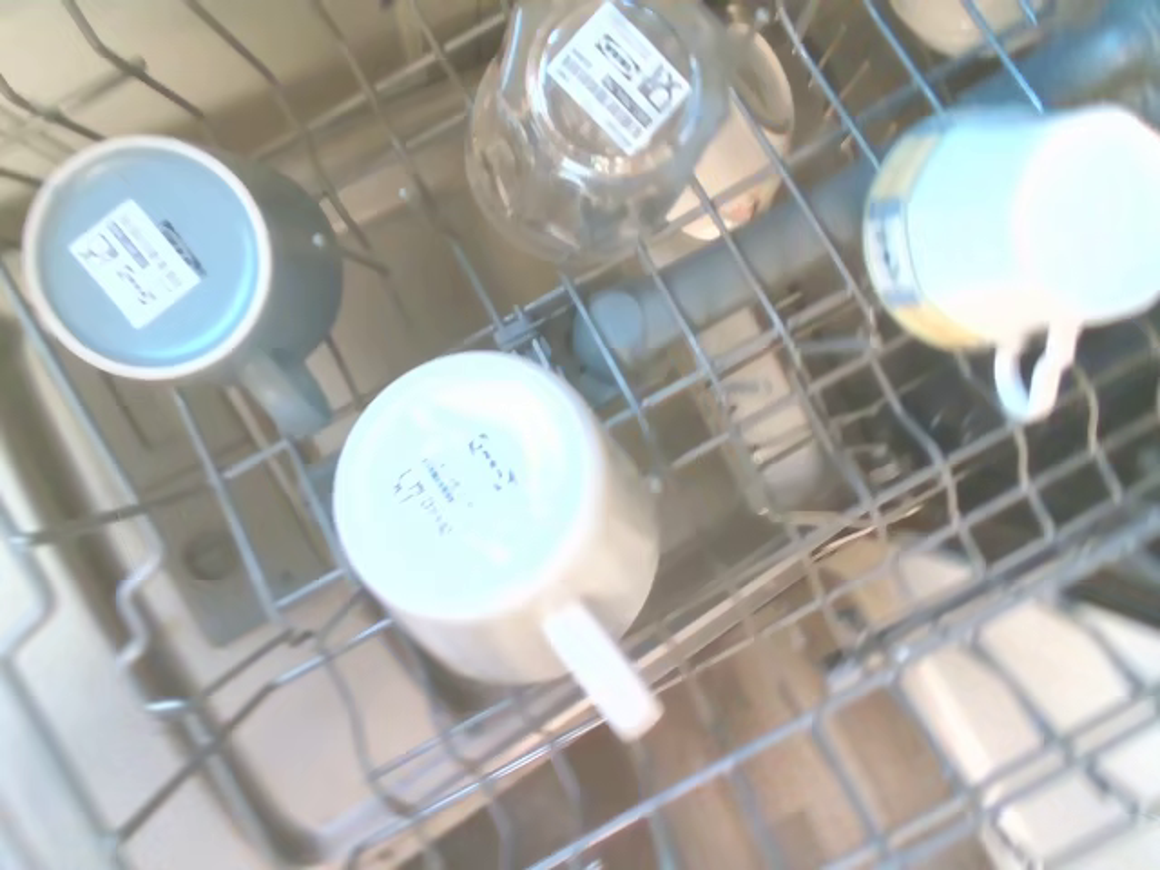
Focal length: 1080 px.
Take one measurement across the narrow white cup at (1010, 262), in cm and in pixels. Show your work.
Physical size ≈ 10.7 cm
Edges: (1010, 107), (1010, 417)
Apparent size = 417 − 107 = 310 px
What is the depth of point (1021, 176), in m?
0.32
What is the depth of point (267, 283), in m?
0.34
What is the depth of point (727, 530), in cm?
66.9
